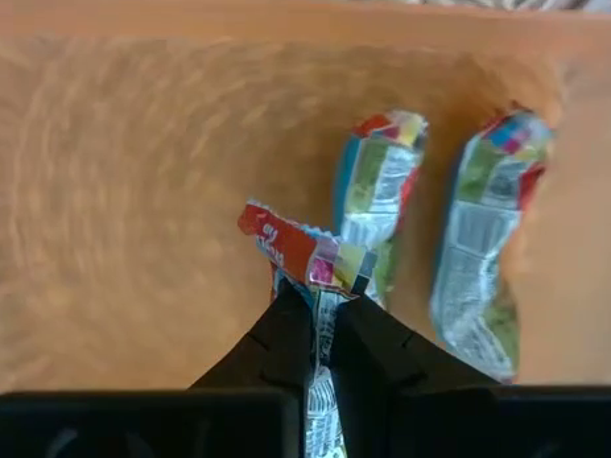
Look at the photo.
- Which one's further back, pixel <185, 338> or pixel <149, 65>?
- Pixel <185, 338>
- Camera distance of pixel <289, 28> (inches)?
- Roughly 6.1 inches
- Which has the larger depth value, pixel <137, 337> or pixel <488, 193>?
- Pixel <137, 337>
